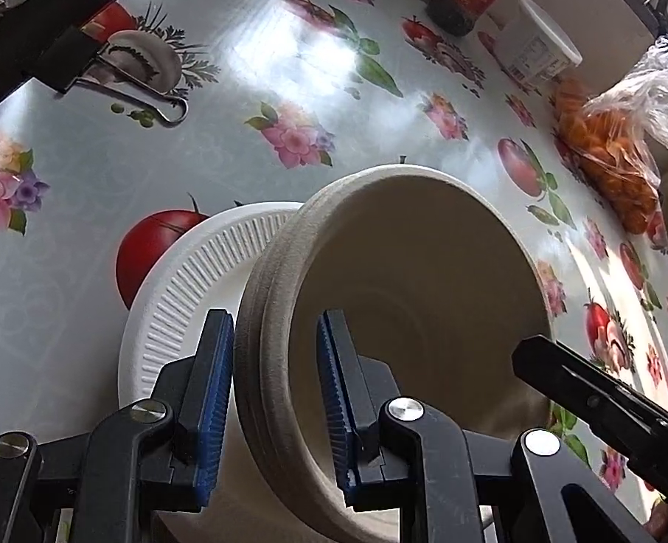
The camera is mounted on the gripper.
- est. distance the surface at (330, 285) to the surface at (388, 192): 4.2 centimetres
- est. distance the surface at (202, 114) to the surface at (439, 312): 17.1 centimetres
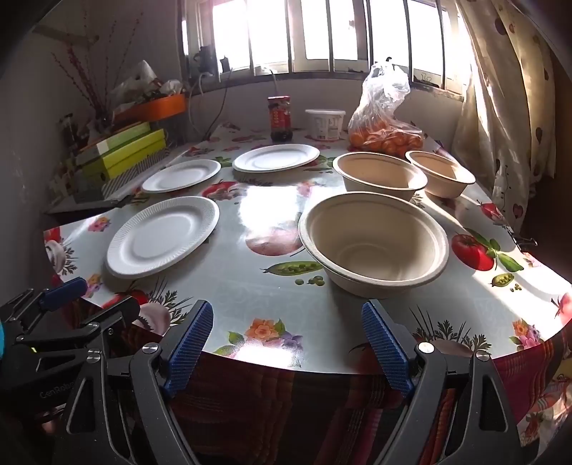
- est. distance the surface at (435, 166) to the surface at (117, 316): 49.3 centimetres
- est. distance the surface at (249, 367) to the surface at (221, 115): 85.8 centimetres
